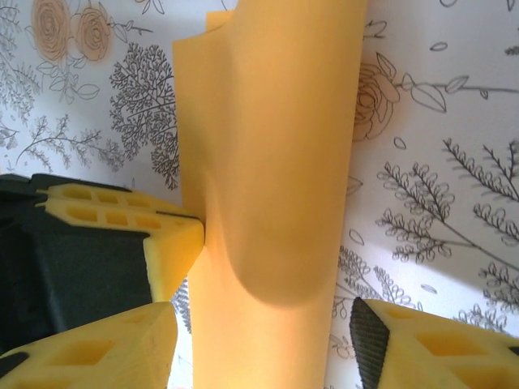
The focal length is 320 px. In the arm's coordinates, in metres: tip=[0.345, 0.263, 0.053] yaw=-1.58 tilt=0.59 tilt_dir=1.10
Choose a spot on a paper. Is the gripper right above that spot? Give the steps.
Paper: at (276, 179)
Going straight down, the gripper lands at: (292, 289)
Gap right in the picture ≈ -0.003 m
Gap up in the picture ≈ 0.038 m
Picture right, in the arm's axes = (cos(yaw), sin(yaw)) = (cos(-1.58), sin(-1.58)) = (-0.009, -1.000)
Picture up, in the arm's axes = (-sin(yaw), cos(yaw)) = (1.000, -0.009)
Move = gap right × picture right + gap up × picture up = -0.003 × (-0.009, -1.000) + 0.038 × (1.000, -0.009) = (0.038, 0.003) m
Goal = tip + move = (0.345, 0.263) + (0.038, 0.003) = (0.383, 0.266) m
Distance to move = √(0.038² + 0.003²) = 0.038 m
Lined up (within 0.02 m)? 0.038 ≥ 0.02, so no
